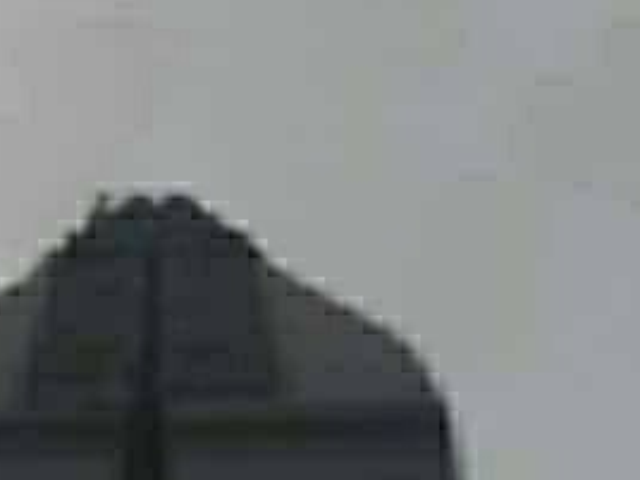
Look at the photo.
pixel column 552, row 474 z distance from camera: 839 mm
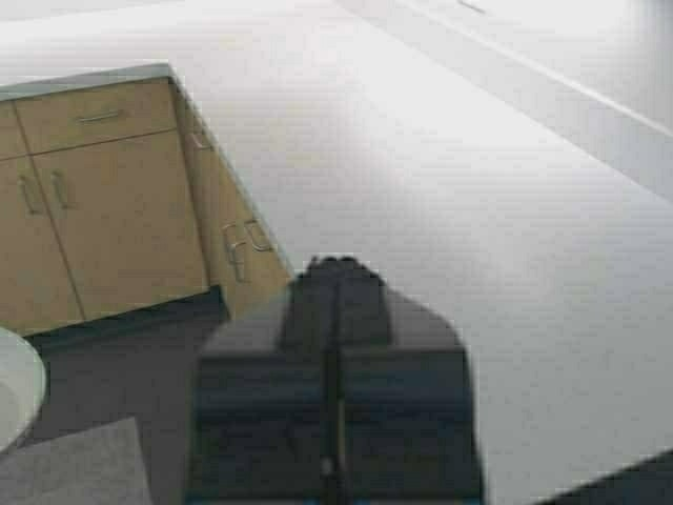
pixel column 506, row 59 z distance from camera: 1321 mm
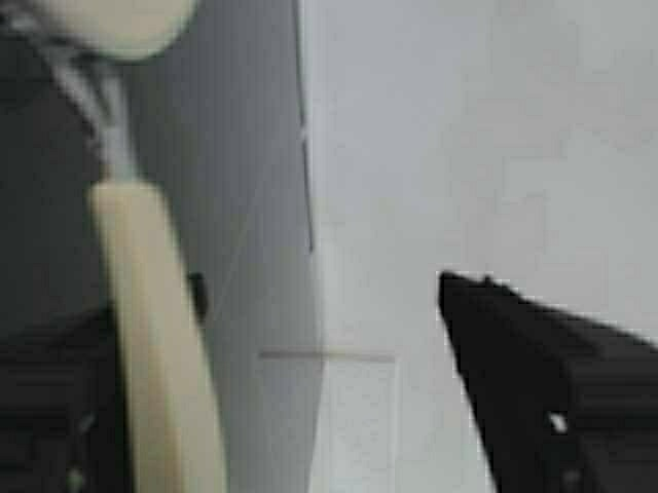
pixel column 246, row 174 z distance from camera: 439 mm
